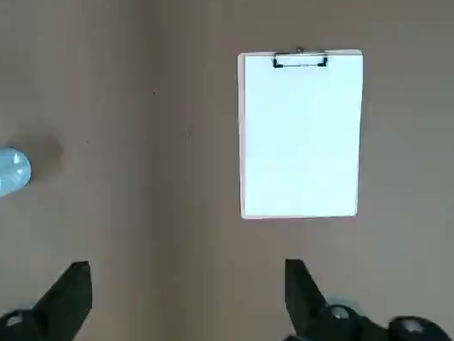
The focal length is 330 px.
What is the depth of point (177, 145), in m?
0.61
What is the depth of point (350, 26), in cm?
58.0
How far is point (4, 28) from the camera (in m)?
0.59
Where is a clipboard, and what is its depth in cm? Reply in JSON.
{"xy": [301, 136], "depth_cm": 60.9}
